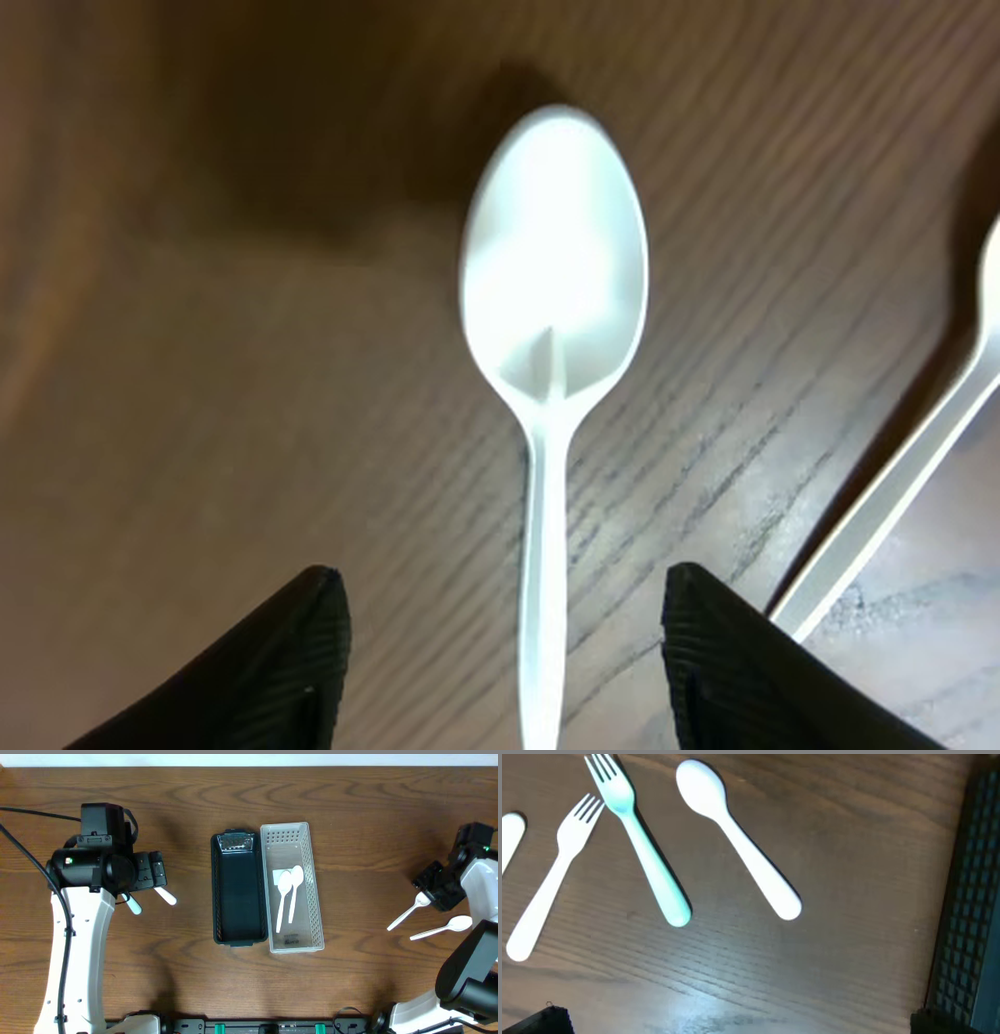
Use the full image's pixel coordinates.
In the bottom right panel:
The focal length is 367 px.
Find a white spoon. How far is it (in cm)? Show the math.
Location: (737, 837)
Opposite edges: (681, 763), (800, 912)
Apparent size = √((800 − 681)² + (912 − 763)²) = 191 px
True size ≈ 16.0 cm
Depth = focal length × true size ÷ apparent size = 367 × 16.0 ÷ 191 = 30.7 cm
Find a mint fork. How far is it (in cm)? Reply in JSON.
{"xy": [639, 842], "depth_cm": 31.0}
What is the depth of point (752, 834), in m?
0.309
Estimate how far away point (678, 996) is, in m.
0.321
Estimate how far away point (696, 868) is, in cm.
31.3
